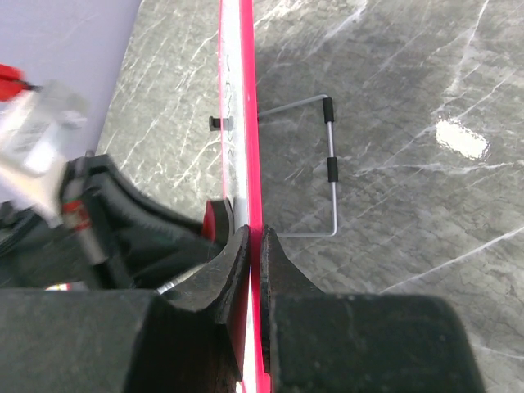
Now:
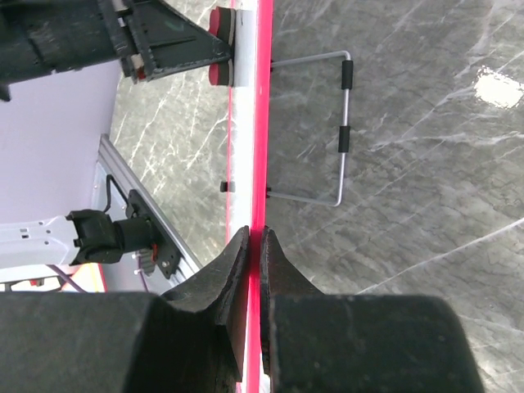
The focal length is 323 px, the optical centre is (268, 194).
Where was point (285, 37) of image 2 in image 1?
[280, 69]
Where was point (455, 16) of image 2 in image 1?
[432, 62]
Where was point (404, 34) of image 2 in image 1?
[387, 74]
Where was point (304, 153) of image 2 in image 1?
[292, 176]
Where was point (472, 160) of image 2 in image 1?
[446, 187]
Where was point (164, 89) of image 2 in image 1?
[157, 110]
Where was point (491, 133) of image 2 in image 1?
[463, 164]
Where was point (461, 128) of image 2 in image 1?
[436, 159]
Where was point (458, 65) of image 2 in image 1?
[434, 103]
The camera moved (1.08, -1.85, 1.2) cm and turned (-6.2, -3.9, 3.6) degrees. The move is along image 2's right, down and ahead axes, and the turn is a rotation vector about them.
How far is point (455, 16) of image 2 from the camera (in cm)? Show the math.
Same point in image 1: (432, 62)
Lens distortion: small
Without the rotation = (432, 62) rotated by (6.2, 3.9, -3.6) degrees = (460, 1)
Shift in y = 1 - 16 = -15 px
Pixels from centre = 1 - 194 = -193 px
Depth = (focal length * move down - pixels from centre * move ahead) / shift = (323 * (-1.85) - (-193) * 1.2) / (-15) = (-597.55 - (-231.6)) / (-15) = -365.95 / (-15) = 24.4 cm
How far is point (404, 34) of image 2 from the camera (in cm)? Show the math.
Same point in image 1: (387, 74)
Lens distortion: small
Without the rotation = (387, 74) rotated by (6.2, 3.9, -3.6) degrees = (410, 20)
Shift in y = 20 - 34 = -14 px
Pixels from centre = 20 - 194 = -174 px
Depth = (focal length * move down - pixels from centre * move ahead) / shift = (323 * (-1.85) - (-174) * 1.2) / (-14) = (-597.55 - (-208.8)) / (-14) = -388.75 / (-14) = 27.8 cm
